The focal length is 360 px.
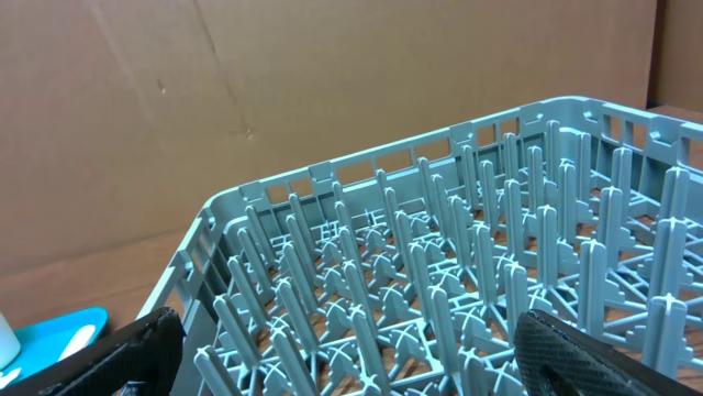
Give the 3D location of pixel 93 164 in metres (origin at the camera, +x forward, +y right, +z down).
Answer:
(0.597, -0.430, -0.054)

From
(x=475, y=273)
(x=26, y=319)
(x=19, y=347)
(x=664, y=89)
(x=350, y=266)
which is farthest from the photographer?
(x=664, y=89)

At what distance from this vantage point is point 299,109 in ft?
1.872

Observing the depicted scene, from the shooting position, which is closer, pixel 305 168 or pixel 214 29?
pixel 305 168

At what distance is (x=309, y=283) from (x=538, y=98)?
1.583 feet

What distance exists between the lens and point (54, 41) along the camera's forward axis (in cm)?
51.5

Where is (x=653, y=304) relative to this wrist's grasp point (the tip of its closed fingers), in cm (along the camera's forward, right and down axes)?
(10.1, 17.0, 2.5)

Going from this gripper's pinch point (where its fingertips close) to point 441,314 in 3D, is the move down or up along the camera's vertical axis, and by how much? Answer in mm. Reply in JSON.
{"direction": "down", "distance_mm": 39}

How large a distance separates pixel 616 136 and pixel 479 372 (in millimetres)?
337

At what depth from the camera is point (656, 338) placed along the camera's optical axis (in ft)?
0.659

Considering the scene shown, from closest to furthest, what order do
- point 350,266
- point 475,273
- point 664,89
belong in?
point 350,266, point 475,273, point 664,89

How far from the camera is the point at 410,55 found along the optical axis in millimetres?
542

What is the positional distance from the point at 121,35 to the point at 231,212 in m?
0.317

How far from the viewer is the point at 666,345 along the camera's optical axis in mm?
198

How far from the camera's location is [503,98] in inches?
22.62

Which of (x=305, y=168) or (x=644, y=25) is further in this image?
(x=644, y=25)

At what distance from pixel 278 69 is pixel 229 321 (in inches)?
15.53

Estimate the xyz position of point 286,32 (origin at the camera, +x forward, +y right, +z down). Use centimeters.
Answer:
(52.1, -9.1, -24.1)

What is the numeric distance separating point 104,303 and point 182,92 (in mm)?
327

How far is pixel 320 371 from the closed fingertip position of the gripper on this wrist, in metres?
0.219

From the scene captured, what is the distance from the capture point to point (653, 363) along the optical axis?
0.205m

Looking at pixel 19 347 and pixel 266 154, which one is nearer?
pixel 19 347

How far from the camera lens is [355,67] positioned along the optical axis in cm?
54.6

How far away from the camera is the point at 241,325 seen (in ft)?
0.941

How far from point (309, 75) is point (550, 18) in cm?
37.1

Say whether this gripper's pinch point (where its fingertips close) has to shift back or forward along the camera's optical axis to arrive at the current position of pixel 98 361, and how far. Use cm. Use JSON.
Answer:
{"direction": "back", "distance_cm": 3.0}

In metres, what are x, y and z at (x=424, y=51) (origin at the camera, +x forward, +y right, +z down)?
(0.540, 0.116, -0.221)
